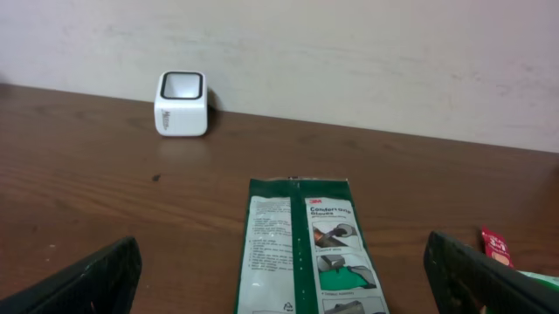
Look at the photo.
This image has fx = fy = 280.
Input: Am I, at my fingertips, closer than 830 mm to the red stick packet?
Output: yes
